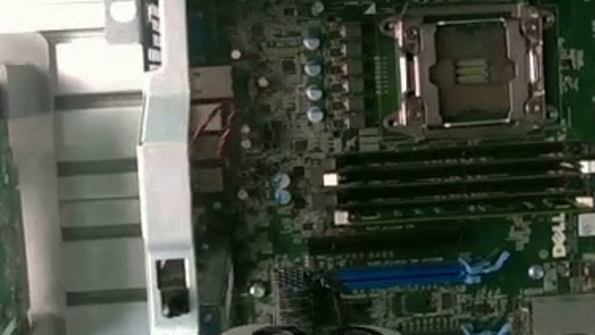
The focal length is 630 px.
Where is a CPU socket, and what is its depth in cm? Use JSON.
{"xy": [472, 59], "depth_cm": 36.1}
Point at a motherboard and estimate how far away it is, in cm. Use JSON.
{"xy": [446, 146], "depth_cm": 36.1}
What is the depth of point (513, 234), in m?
0.367
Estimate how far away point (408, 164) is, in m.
0.360
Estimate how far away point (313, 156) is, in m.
0.361
